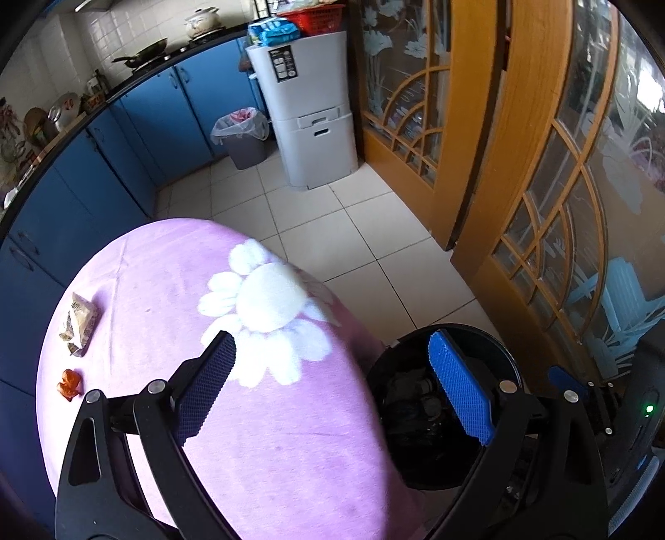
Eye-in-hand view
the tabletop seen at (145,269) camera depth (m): 0.238
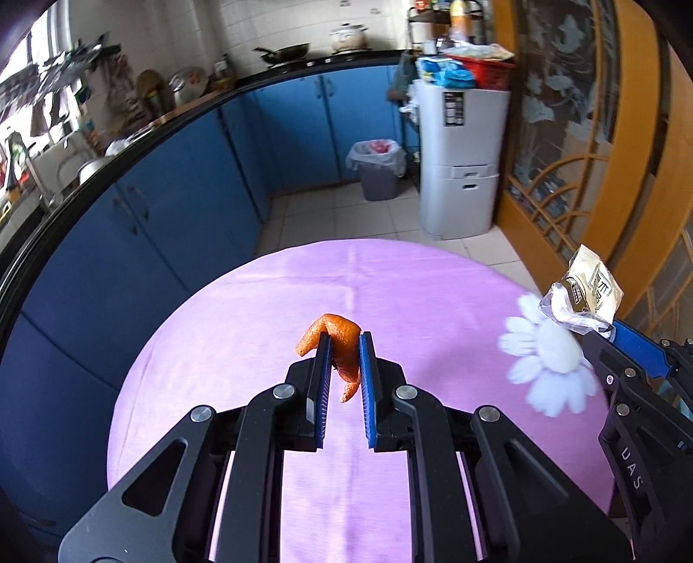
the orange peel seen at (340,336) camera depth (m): 0.121
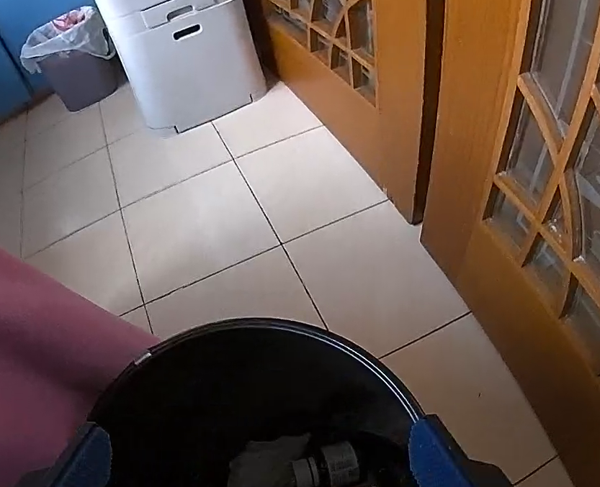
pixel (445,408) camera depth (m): 0.644
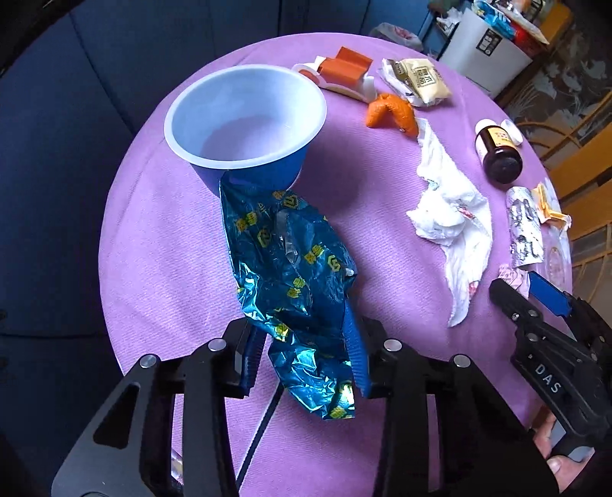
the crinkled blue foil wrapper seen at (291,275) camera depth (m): 0.108
